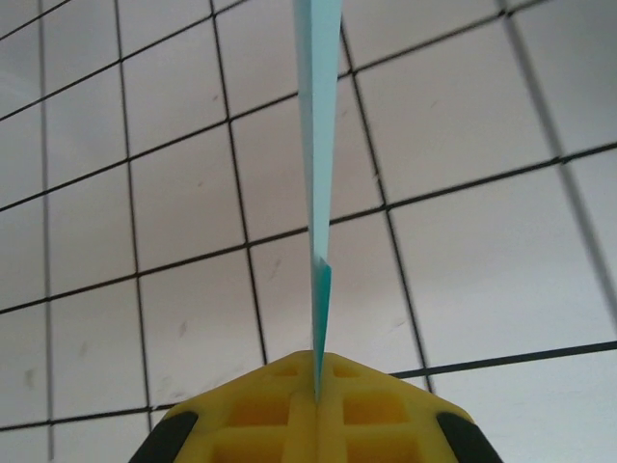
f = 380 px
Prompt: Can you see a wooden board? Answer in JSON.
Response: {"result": false}

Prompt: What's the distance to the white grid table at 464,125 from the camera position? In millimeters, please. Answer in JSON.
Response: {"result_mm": 232}

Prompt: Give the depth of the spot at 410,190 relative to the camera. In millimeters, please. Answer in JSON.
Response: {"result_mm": 237}

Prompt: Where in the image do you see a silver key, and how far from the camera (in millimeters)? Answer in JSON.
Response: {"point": null, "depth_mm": null}

